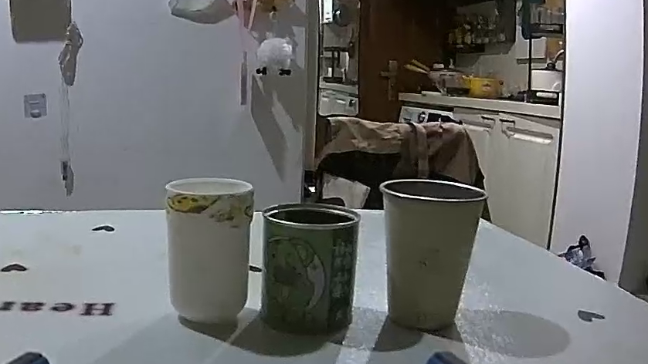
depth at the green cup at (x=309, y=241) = 15.7 inches
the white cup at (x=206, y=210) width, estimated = 2.3 inches
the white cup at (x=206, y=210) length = 4.2 inches
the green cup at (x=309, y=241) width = 2.6 inches
